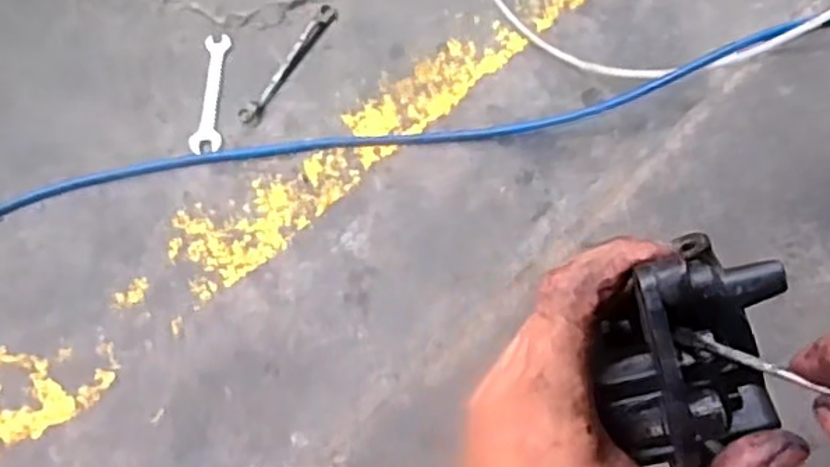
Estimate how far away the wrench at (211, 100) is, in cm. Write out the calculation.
Edges: (223, 33), (203, 155)
Physical size parallel to the image plane ≈ 15.0 cm
Size in pixels = √((223 - 203)² + (155 - 33)²) = 124 px
Focal length ≈ 790 px
Distance from the camera = focal length × physical size / size in pixels = 790 × 15.0 / 124 = 95.6 cm
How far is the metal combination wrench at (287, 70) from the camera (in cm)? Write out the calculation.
Edges: (333, 7), (243, 124)
Physical size parallel to the image plane ≈ 18.1 cm
Size in pixels = √((333 - 243)² + (124 - 7)²) = 148 px
Distance from the camera = focal length × physical size / size in pixels = 790 × 18.1 / 148 = 96.6 cm
